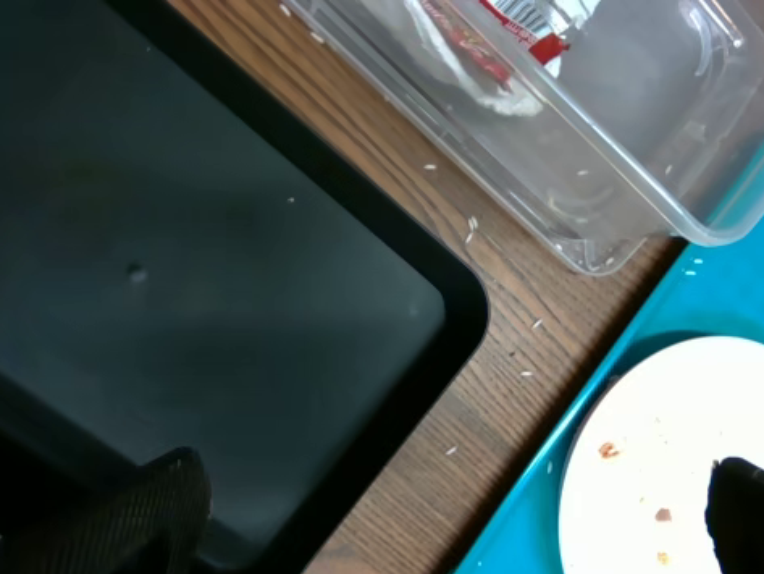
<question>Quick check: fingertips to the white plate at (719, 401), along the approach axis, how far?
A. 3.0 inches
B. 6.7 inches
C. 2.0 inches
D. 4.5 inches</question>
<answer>B</answer>
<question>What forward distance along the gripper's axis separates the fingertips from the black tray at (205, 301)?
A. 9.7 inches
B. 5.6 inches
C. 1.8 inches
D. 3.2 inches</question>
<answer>B</answer>
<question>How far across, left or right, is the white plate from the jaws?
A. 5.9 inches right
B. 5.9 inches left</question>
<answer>A</answer>
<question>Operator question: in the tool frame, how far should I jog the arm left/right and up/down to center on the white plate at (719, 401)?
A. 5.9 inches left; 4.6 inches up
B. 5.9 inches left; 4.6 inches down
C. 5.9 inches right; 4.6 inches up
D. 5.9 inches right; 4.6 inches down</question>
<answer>D</answer>
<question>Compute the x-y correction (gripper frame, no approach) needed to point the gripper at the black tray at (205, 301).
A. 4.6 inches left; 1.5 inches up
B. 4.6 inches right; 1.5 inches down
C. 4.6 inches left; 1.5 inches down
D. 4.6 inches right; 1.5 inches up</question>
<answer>C</answer>
